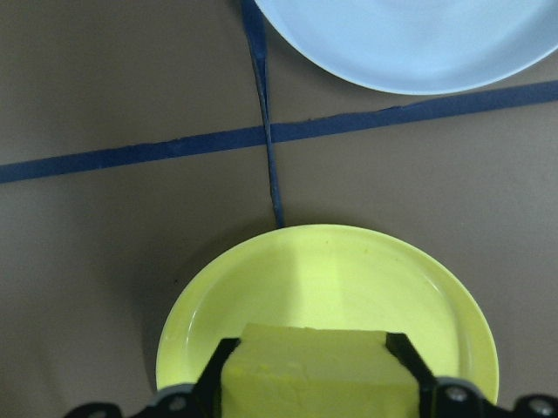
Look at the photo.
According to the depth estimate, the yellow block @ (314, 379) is 12 cm from the camera.
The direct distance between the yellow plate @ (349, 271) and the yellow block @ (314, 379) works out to 12 cm.
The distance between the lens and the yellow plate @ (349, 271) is 24 cm.
